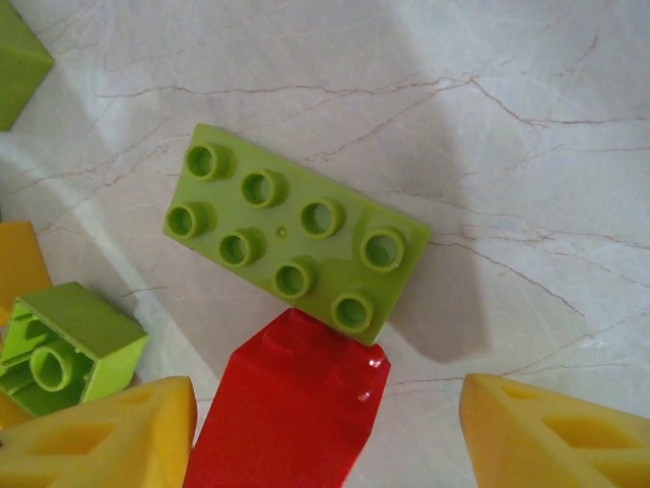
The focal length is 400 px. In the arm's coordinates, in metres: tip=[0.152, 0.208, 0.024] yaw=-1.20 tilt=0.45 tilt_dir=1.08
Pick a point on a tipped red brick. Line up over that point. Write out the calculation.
Tipped red brick: pixel (289, 407)
Spot straight below the gripper: (326, 396)
Error right in the image ≈ -0.004 m
Error up in the image ≈ 0.005 m (as if seen from straight overhead; perspective puts the point's pixel below the landing spot)
Image right, in the arm's axes = (cos(yaw), sin(yaw)) = (cos(-1.20), sin(-1.20)) = (0.362, -0.932)
Image up, in the arm's axes = (-sin(yaw), cos(yaw)) = (0.932, 0.362)
Move = error right × image right + error up × image up = -0.004 × (0.362, -0.932) + 0.005 × (0.932, 0.362) = (0.003, 0.006) m
Target = tip + move = (0.152, 0.208) + (0.003, 0.006) = (0.155, 0.214) m
Length of the move = √(0.003² + 0.006²) = 0.007 m
Lined up already (within 0.02 m)? 0.007 < 0.02, so yes
